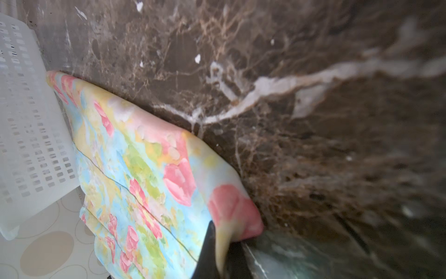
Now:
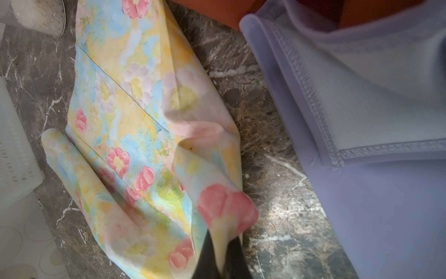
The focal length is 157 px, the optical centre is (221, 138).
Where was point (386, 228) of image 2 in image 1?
out of view
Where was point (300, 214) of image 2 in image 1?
out of view
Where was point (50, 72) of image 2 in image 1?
[58, 33]
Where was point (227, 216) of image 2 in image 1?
moved
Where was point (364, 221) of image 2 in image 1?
out of view
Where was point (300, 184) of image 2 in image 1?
out of view
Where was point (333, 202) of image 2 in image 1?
out of view
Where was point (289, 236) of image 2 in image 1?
out of view
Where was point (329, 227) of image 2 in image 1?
out of view
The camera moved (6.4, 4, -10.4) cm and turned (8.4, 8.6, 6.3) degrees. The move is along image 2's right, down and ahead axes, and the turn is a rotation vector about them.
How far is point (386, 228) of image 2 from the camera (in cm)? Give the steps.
In image 1: out of view, so can't triangulate
Estimated depth ≈ 10.9 cm
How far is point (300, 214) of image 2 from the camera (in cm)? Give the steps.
In image 1: out of view, so can't triangulate
Estimated depth ≈ 13.5 cm
